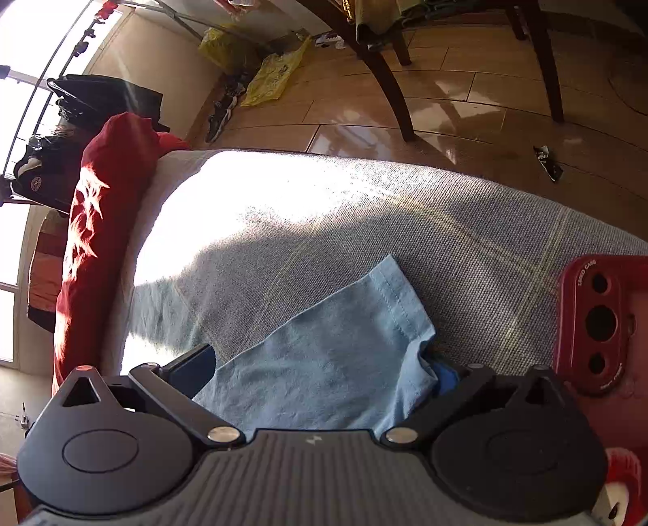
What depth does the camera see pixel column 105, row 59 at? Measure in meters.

Approx. 1.308 m.

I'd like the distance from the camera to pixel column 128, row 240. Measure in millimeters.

Approx. 566 mm.

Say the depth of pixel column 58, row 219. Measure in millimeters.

Approx. 1353 mm.

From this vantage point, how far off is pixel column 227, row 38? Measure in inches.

Approx. 56.4 in.

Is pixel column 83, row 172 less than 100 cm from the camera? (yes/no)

Yes.

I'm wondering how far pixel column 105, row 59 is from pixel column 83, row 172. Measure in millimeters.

Approx. 1770 mm.

